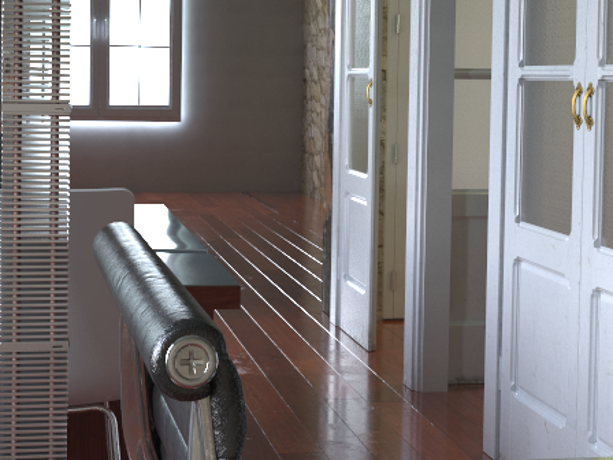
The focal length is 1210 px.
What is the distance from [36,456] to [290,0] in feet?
33.2

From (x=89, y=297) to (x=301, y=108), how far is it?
9627 mm

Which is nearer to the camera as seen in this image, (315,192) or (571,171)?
(571,171)

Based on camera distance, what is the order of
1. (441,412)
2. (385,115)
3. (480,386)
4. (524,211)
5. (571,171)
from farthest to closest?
(385,115) → (480,386) → (441,412) → (524,211) → (571,171)

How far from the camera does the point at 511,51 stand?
359 cm

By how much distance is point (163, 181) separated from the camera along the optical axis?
38.6 ft

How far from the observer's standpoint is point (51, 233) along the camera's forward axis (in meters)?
1.99

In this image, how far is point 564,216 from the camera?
10.8 ft

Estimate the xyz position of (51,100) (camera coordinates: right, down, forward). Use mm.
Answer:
(-419, -212, 1960)

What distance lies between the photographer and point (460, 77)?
4.53 metres

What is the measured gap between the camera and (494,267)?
3.73 m

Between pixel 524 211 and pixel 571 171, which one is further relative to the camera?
pixel 524 211

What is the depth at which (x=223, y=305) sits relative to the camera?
2843 millimetres

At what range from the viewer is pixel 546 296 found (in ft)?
11.2

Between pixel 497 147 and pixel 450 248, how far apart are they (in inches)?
38.8

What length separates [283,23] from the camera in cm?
1182

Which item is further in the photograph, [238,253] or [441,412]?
[238,253]

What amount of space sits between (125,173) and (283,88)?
1771mm

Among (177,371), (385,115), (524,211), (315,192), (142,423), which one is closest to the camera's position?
(177,371)

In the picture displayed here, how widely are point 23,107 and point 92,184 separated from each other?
32.1 feet

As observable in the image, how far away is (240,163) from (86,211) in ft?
31.3

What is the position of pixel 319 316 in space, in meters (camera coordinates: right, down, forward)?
(0.06, 0.41, 5.86)

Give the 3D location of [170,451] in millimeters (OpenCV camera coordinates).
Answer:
(-101, 163, 912)
